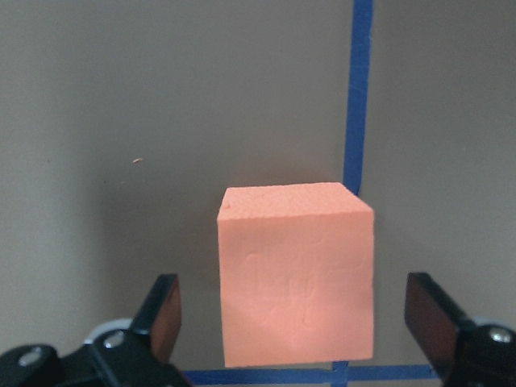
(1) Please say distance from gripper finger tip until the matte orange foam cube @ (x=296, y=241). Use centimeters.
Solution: 2.7
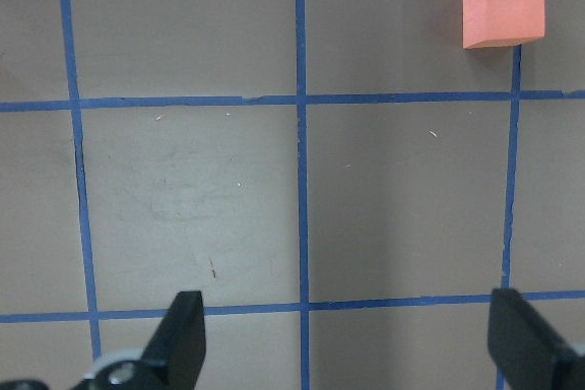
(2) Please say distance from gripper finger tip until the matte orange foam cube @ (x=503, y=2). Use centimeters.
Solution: 40.1
